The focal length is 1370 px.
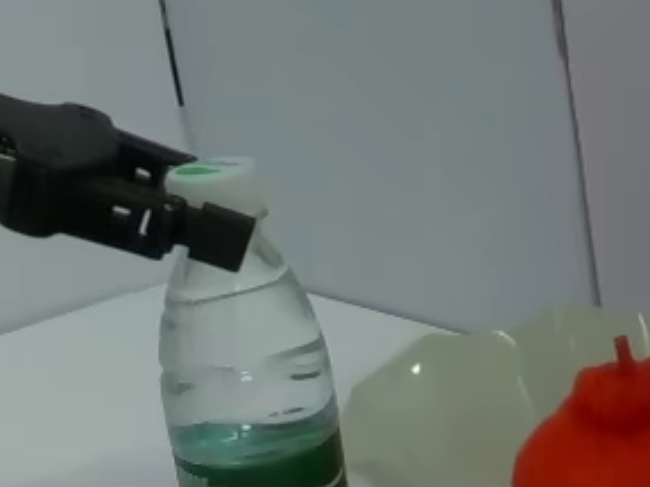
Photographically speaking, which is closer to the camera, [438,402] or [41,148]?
[41,148]

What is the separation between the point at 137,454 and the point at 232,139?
33.0 cm

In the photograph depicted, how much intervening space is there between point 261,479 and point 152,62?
0.600 m

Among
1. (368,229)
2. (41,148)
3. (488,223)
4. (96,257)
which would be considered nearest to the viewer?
(41,148)

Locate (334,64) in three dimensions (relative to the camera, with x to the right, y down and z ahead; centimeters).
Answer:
(0.6, -11.2, 85.4)

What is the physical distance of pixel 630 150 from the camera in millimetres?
674

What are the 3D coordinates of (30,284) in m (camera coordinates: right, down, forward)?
(-0.214, 0.030, 0.988)

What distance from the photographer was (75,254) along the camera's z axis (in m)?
1.004

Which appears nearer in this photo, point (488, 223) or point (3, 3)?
point (488, 223)

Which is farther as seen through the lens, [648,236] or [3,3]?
[3,3]

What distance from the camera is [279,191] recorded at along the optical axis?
37.57 inches

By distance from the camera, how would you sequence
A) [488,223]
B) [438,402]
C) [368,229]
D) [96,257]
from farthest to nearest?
1. [96,257]
2. [368,229]
3. [488,223]
4. [438,402]

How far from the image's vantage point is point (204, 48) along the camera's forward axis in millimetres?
981

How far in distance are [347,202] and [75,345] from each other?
203mm

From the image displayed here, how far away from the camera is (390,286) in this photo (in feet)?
2.880

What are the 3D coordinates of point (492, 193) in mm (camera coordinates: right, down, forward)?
(93, -28, 769)

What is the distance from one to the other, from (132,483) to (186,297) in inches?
9.56

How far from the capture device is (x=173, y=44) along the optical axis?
1.017 m

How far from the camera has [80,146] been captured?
0.443 m

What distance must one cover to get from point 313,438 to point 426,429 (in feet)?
0.509

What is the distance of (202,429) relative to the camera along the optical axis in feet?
1.526

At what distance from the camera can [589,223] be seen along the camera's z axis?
71.4 centimetres

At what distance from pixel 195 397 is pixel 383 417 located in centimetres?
15.4
